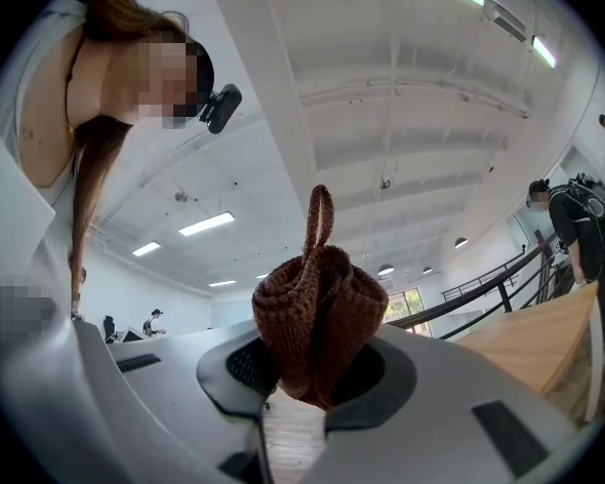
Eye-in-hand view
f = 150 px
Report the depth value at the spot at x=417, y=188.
146.1 in
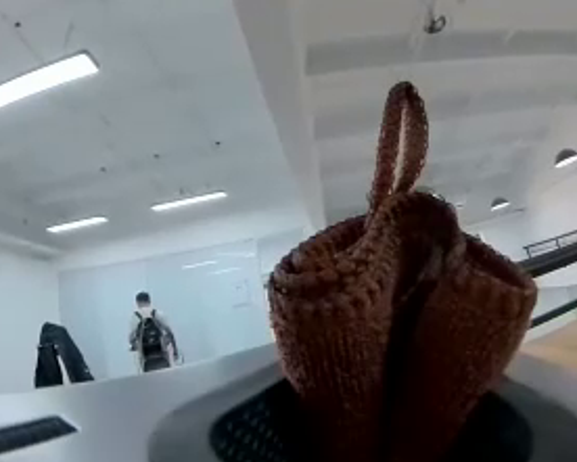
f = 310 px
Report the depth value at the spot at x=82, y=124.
165.6 in
